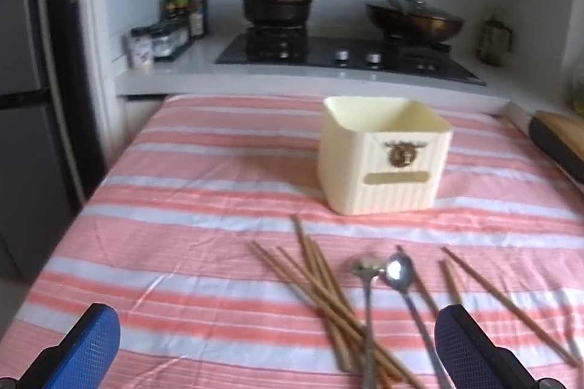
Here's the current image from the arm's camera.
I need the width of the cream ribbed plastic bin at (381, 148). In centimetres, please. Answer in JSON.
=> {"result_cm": 17.6}
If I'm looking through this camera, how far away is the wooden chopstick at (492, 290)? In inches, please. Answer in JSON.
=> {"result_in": 15.0}
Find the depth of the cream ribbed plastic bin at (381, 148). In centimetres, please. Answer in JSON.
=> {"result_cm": 44.3}
